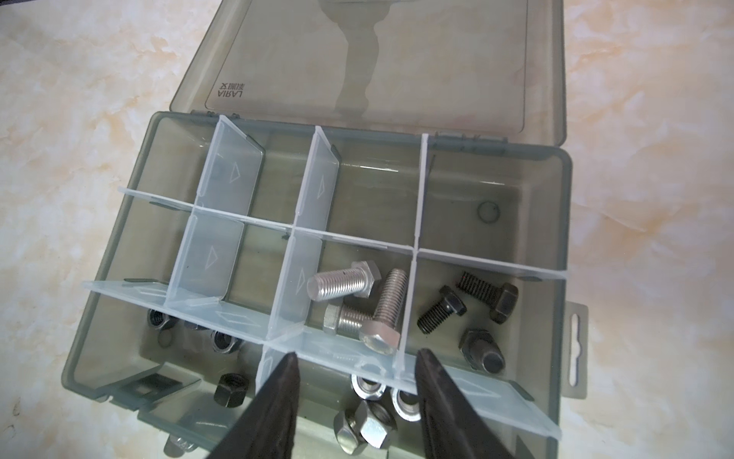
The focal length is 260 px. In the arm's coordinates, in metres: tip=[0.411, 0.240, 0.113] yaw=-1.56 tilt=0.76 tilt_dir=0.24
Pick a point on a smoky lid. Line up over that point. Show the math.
Smoky lid: pixel (397, 59)
Spot straight below the gripper: (381, 346)
Gap right in the image ≈ 0.014 m
Gap up in the image ≈ 0.213 m
Image right, in the arm's axes = (cos(yaw), sin(yaw)) = (cos(-1.56), sin(-1.56)) = (0.011, -1.000)
Image up, in the arm's axes = (-sin(yaw), cos(yaw)) = (1.000, 0.011)
Move = gap right * image right + gap up * image up = 0.014 * (0.011, -1.000) + 0.213 * (1.000, 0.011) = (0.213, -0.012) m
Goal = tip + move = (0.411, 0.240) + (0.213, -0.012) = (0.624, 0.228) m
Length of the move = sqrt(0.213^2 + (-0.012)^2) = 0.213 m
Already lined up (within 0.02 m)? 0.213 >= 0.02, so no
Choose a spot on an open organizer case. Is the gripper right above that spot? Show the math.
Open organizer case: pixel (114, 254)
Spot straight below the gripper: (381, 346)
Gap right in the image ≈ -0.197 m
Gap up in the image ≈ 0.052 m
Image right, in the arm's axes = (cos(yaw), sin(yaw)) = (cos(-1.56), sin(-1.56)) = (0.011, -1.000)
Image up, in the arm's axes = (-sin(yaw), cos(yaw)) = (1.000, 0.011)
Move = gap right * image right + gap up * image up = -0.197 * (0.011, -1.000) + 0.052 * (1.000, 0.011) = (0.050, 0.198) m
Goal = tip + move = (0.411, 0.240) + (0.050, 0.198) = (0.461, 0.438) m
Length of the move = sqrt(0.050^2 + 0.198^2) = 0.204 m
Lined up (within 0.02 m)? 0.204 >= 0.02, so no
